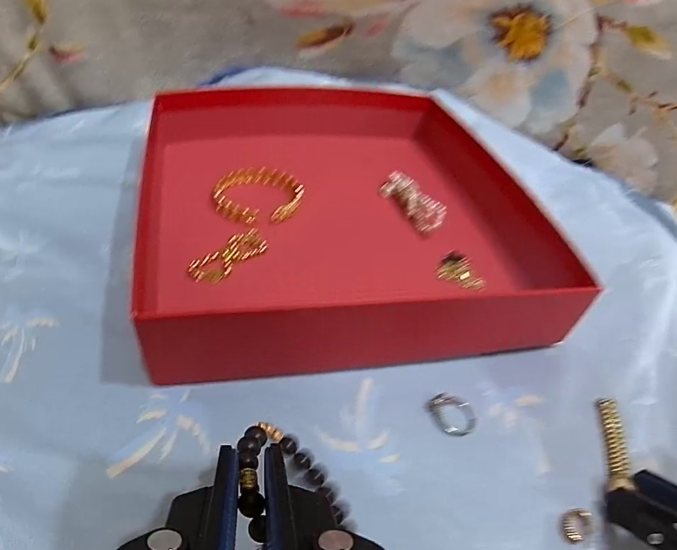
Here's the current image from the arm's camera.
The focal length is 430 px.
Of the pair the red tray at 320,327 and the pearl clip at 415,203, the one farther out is the pearl clip.
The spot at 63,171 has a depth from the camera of 292 millimetres.
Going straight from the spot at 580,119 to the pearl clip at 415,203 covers 311 millimetres.
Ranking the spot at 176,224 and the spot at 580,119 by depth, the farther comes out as the spot at 580,119.
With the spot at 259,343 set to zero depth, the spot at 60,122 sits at 180 millimetres.
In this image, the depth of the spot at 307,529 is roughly 73 millimetres.
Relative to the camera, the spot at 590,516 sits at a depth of 162 millimetres.
